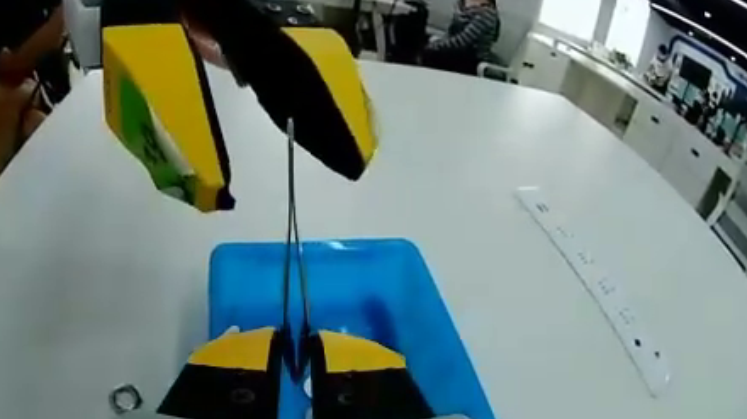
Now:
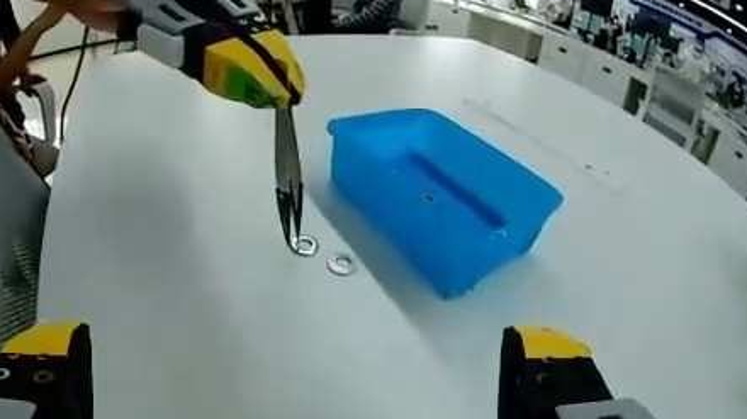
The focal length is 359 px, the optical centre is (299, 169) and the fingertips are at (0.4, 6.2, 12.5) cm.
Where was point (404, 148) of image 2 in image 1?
[362, 294]
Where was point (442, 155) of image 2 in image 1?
[408, 317]
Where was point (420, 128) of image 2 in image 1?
[393, 269]
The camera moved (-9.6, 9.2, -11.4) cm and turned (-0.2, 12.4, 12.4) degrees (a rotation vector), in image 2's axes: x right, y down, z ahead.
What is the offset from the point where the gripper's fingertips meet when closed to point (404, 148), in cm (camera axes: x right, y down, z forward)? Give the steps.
In image 1: (362, 294)
Lens distortion: small
With the camera's turn undone = (362, 294) rotated by (0.2, -12.4, -12.4) degrees = (309, 282)
Shift in y = 282 - 148 = 134 px
Pixels from centre = 282 - 169 = 113 px
Depth = (focal length · move down - pixels from centre · move ahead) / shift = (359 · 9.2 - 113 · (-11.4)) / 134 = (3302.8 - (-1288.2)) / 134 = 4591 / 134 = 34.3 cm
Right of the camera ≈ 10.4 cm
Down from the camera ≈ -2.1 cm
Offset = (right, down, depth) - fingertips = (10.4, -2.1, 34.3) - (0.4, 6.2, 12.5) = (10.0, -8.3, 21.8) cm
Between the fingers? no
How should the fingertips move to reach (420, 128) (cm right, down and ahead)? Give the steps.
In image 1: (393, 269)
Lens distortion: small
With the camera's turn undone = (393, 269) rotated by (0.2, -12.4, -12.4) degrees = (332, 250)
Shift in y = 250 - 128 = 122 px
Pixels from centre = 250 - 169 = 81 px
Depth = (focal length · move down - pixels from centre · move ahead) / shift = (359 · 9.2 - 81 · (-11.4)) / 122 = (3302.8 - (-923.4)) / 122 = 4226.2 / 122 = 34.6 cm
Right of the camera ≈ 12.2 cm
Down from the camera ≈ -4.2 cm
Offset = (right, down, depth) - fingertips = (12.2, -4.2, 34.6) - (0.4, 6.2, 12.5) = (11.8, -10.4, 22.1) cm
Between the fingers? no
